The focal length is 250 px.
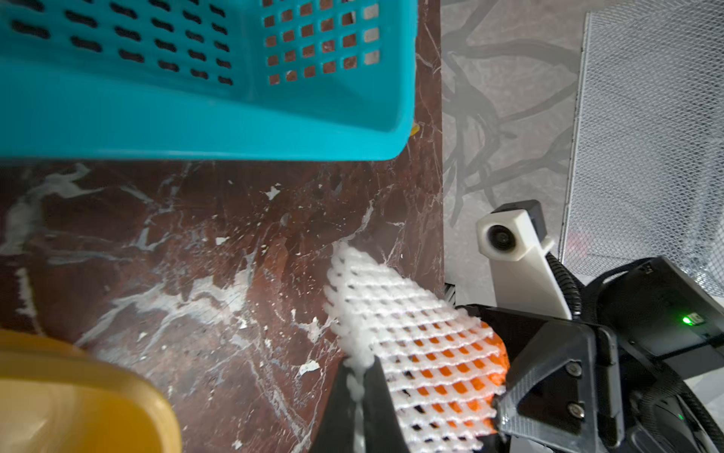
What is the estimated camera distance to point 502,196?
0.54m

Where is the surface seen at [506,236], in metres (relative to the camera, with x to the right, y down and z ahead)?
(0.109, 0.008, 0.188)

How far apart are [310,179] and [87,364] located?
0.572ft

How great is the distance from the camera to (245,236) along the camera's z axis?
180 mm

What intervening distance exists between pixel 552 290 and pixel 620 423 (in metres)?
0.07

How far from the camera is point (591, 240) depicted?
1.499 ft

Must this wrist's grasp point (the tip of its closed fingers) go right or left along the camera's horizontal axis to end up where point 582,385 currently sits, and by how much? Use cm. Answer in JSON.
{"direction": "right", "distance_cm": 12.7}

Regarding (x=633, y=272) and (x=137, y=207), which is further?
(x=633, y=272)

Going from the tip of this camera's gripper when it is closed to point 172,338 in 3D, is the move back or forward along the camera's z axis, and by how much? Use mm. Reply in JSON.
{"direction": "forward", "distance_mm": 52}

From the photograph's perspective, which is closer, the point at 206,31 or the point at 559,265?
the point at 206,31

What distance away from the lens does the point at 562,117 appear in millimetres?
454

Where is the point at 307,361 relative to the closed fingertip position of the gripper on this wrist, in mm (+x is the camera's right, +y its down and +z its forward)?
(-50, 69, 144)

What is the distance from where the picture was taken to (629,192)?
419mm

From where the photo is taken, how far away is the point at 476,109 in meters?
0.53

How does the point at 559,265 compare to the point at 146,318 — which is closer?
the point at 146,318

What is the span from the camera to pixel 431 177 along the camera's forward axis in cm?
47.2

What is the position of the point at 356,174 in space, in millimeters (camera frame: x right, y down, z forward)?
(-4, -53, 281)

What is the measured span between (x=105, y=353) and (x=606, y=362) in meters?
0.28

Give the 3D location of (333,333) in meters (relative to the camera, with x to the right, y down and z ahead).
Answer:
(-0.029, 0.107, 0.268)

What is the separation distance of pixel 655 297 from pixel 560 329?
0.10 meters

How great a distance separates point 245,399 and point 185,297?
9.1cm

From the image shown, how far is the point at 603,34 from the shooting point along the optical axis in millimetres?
389

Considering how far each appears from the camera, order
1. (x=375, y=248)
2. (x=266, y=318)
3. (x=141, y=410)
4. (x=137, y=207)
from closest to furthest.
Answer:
(x=141, y=410) < (x=137, y=207) < (x=266, y=318) < (x=375, y=248)

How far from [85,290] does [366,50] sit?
0.18 meters

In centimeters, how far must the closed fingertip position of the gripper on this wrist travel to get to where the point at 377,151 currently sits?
8.7

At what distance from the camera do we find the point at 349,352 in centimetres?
9.2

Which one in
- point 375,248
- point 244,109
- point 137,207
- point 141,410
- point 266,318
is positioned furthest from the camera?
point 375,248
